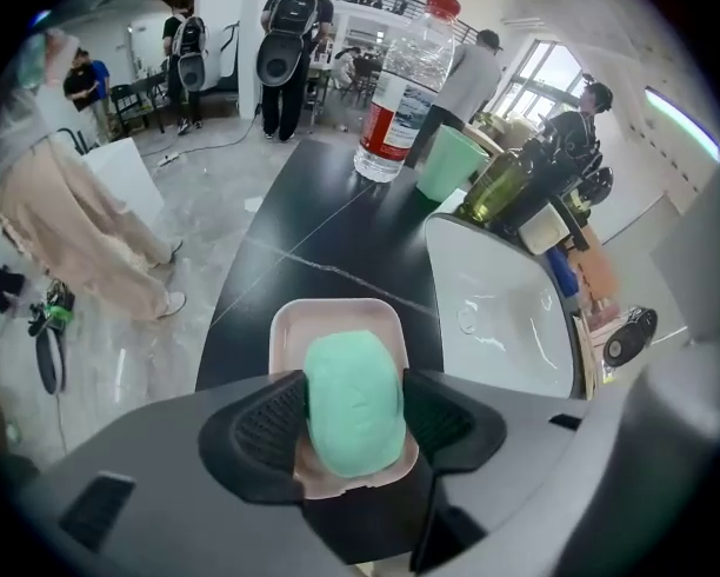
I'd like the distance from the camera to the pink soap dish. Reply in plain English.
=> The pink soap dish appears at a camera distance of 5.5 inches.
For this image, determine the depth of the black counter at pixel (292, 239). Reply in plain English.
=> The black counter at pixel (292, 239) appears at a camera distance of 5.9 inches.
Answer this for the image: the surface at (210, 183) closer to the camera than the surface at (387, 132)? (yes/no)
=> no
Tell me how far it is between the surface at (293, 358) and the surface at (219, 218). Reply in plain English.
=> The estimated distance from the surface at (219, 218) to the surface at (293, 358) is 54.1 inches.
